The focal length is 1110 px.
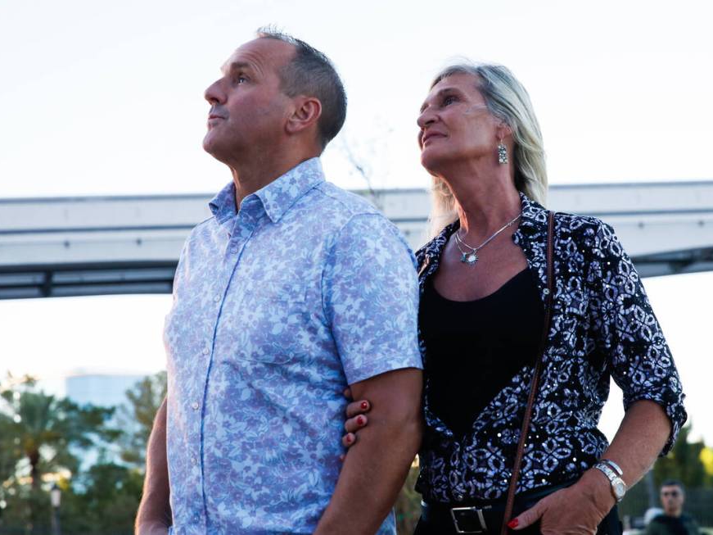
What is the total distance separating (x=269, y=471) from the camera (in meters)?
2.60

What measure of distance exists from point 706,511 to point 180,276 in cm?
2178

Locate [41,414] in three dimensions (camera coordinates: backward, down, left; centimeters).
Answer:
(-3358, 446, 954)

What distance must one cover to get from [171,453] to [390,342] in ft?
2.19

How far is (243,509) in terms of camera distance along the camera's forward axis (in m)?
2.59

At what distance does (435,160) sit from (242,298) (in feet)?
2.46

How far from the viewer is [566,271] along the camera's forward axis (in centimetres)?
286

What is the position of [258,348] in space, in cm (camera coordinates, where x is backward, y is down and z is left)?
(-264, 19, 23)

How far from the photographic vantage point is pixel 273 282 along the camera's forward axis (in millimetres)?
2700

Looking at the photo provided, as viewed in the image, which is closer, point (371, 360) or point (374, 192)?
point (371, 360)

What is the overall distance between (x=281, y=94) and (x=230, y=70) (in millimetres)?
163

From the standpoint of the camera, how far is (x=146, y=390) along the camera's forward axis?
31649 millimetres

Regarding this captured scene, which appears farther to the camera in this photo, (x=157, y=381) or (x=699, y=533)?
(x=157, y=381)

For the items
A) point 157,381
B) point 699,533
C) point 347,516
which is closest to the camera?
point 347,516

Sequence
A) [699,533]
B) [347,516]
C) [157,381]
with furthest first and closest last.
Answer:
[157,381]
[699,533]
[347,516]

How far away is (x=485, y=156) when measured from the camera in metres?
3.17

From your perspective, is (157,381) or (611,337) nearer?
(611,337)

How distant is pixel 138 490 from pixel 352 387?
103 ft

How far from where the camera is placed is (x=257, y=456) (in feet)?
8.55

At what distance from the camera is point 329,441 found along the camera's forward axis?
2636mm

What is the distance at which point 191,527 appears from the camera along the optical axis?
8.79ft

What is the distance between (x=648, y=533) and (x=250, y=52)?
6.91 meters

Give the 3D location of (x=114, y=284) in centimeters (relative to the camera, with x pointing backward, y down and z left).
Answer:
(-1722, 27, 376)
